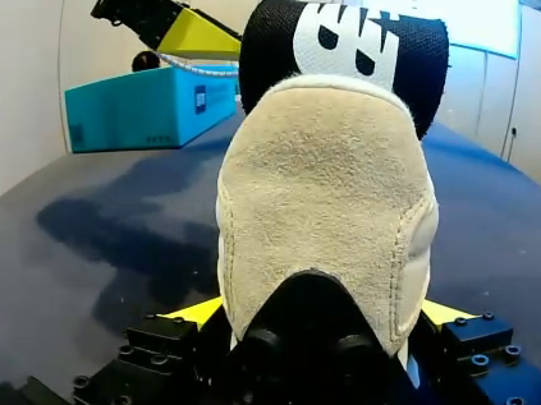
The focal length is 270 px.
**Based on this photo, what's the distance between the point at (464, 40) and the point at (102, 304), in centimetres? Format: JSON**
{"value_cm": 185.8}

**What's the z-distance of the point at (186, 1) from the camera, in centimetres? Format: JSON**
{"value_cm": 225.1}

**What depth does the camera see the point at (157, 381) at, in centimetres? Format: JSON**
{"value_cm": 5.2}

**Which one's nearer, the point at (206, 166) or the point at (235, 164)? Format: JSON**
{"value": "point at (235, 164)"}

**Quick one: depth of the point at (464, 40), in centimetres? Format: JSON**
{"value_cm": 107.7}

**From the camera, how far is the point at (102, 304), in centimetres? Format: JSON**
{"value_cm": 14.5}

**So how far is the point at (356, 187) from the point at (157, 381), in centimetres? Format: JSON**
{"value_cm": 6.7}

